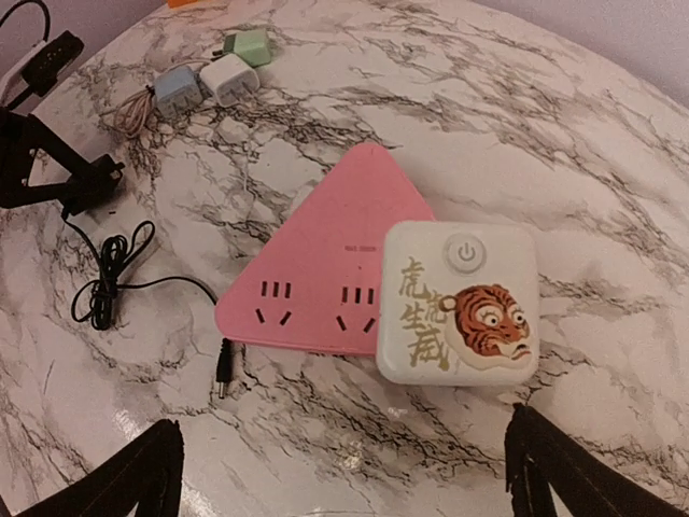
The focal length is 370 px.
Q1. To come in line with the gripper, should the black plug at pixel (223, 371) be moved right or left in this photo?
A1. right

Q2. Is the pink power strip to the right or left of the gripper in the image?
A2. left

Q3. Would the fingertips undershoot the level of the black plug were the gripper moved 6.2 inches forward along its axis? Return a boolean.
A3. False

